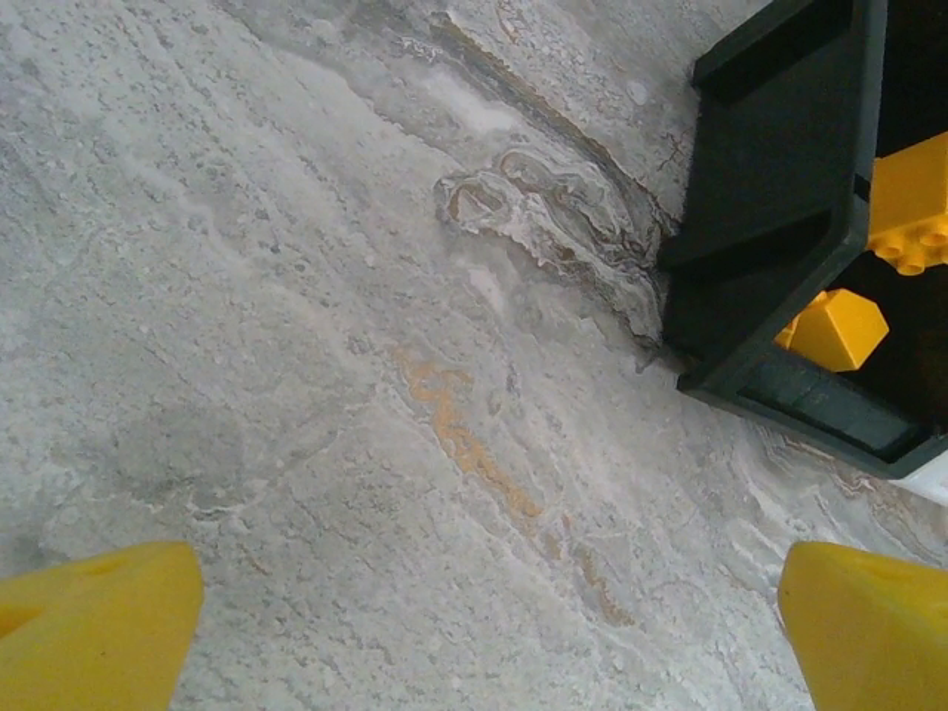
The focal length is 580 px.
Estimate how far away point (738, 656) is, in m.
0.222
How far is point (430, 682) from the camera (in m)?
0.167
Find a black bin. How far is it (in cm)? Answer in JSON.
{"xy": [821, 88], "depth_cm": 18.9}
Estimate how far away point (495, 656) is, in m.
0.177
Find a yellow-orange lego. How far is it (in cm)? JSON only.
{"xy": [910, 178], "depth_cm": 22.7}
